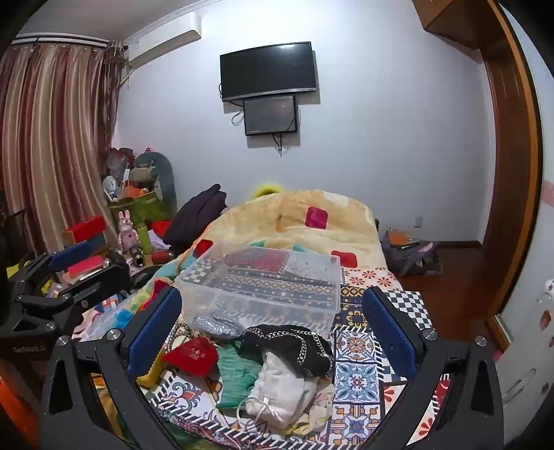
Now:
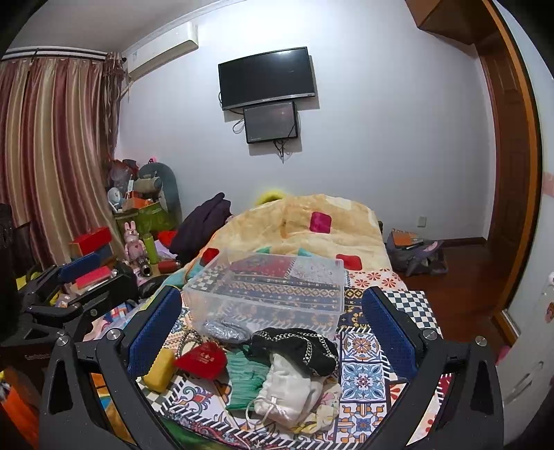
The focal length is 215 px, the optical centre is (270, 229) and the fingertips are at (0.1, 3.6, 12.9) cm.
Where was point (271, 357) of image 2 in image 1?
[264, 355]
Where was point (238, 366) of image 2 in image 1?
[230, 363]
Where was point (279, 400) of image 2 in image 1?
[272, 401]
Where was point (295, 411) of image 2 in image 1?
[288, 412]
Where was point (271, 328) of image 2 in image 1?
[264, 325]
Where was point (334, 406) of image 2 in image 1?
[327, 407]
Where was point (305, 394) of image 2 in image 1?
[299, 394]
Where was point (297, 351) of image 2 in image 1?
[291, 350]
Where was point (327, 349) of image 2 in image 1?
[321, 348]
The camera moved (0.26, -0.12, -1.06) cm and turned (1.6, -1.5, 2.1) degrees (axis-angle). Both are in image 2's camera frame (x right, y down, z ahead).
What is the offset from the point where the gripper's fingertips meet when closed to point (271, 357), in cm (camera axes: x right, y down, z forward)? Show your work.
Match in image 1: (264, 355)
Lens distortion: too large to triangulate
Depth ≈ 22.9 cm
Right of the camera ≈ 0.1 cm
Down from the camera ≈ 15.6 cm
Offset = (right, down, depth) − fingertips = (0.1, 15.6, 22.9) − (0.1, 3.6, 12.9) = (0.0, 12.0, 10.0) cm
Would closing now pinch that exact spot? no
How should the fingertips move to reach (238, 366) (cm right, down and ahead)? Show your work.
Match in image 1: (230, 363)
Lens distortion: too large to triangulate
Depth ≈ 24.3 cm
Right of the camera ≈ -4.3 cm
Down from the camera ≈ 18.3 cm
Offset = (right, down, depth) − fingertips = (-4.3, 18.3, 24.3) − (0.1, 3.6, 12.9) = (-4.4, 14.7, 11.4) cm
Would closing now pinch that exact spot? no
